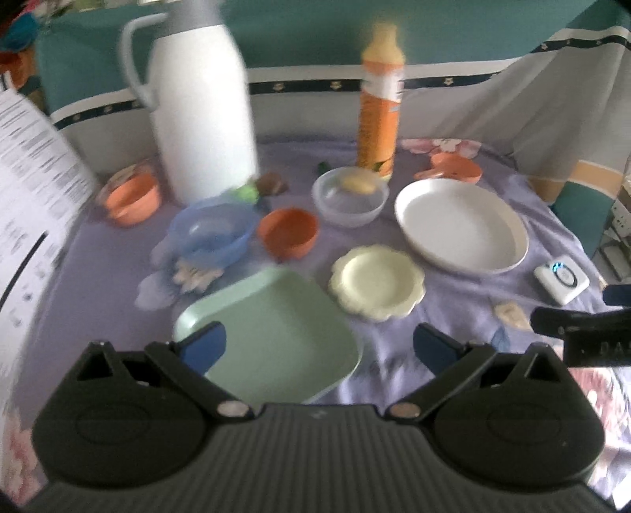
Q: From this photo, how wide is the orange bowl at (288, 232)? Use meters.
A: To fit around the orange bowl at (288, 232), the fingers should spread 0.065 m.
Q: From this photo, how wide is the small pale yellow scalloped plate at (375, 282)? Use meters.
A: To fit around the small pale yellow scalloped plate at (375, 282), the fingers should spread 0.101 m.
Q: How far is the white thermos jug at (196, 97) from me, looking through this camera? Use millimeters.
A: In camera coordinates, the white thermos jug at (196, 97) has a depth of 303 mm.
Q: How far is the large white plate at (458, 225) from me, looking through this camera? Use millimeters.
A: From the lens, the large white plate at (458, 225) is about 362 mm away.
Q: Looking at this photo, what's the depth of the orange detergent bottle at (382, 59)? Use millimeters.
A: From the lens, the orange detergent bottle at (382, 59) is about 298 mm away.
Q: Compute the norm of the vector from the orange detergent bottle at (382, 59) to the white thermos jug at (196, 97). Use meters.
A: The distance from the orange detergent bottle at (382, 59) to the white thermos jug at (196, 97) is 0.235 m.
